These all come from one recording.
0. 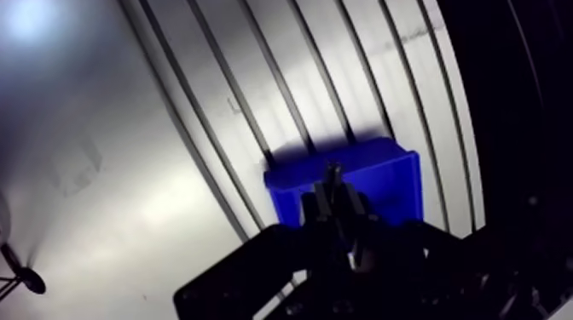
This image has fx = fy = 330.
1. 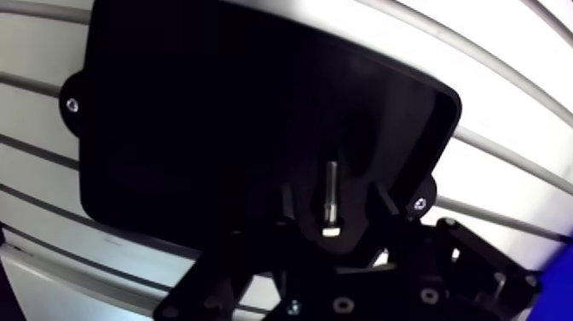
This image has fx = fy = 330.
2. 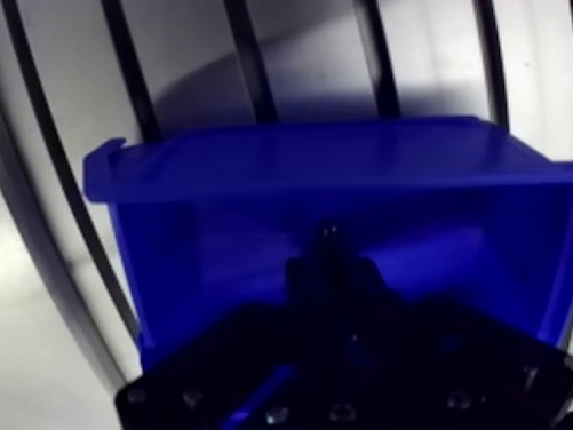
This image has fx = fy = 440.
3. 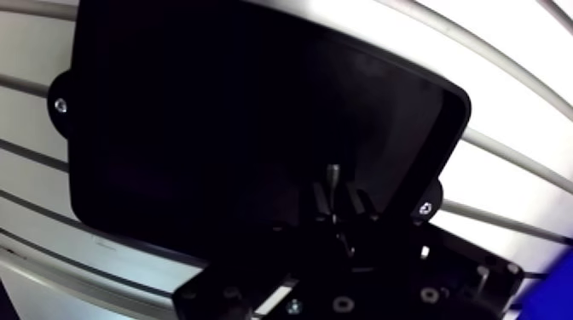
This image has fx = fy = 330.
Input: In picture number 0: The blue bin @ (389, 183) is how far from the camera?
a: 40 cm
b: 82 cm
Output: a
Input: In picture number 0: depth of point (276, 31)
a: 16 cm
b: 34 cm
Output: b
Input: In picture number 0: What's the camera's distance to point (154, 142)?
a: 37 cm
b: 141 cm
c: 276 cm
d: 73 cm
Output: a
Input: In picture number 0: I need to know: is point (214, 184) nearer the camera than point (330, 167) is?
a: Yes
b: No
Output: b
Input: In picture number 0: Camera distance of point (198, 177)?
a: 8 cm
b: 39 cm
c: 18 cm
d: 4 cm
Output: b
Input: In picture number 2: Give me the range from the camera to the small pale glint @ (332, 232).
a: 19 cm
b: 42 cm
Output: a
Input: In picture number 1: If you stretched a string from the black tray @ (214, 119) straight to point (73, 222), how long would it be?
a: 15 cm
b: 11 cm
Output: a
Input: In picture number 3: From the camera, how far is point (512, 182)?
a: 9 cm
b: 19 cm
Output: b
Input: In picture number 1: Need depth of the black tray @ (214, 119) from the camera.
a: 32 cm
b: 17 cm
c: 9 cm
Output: b
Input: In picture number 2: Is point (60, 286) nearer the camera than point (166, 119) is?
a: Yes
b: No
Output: b
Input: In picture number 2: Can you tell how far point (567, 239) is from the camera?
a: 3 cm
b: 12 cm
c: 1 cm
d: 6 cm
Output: b
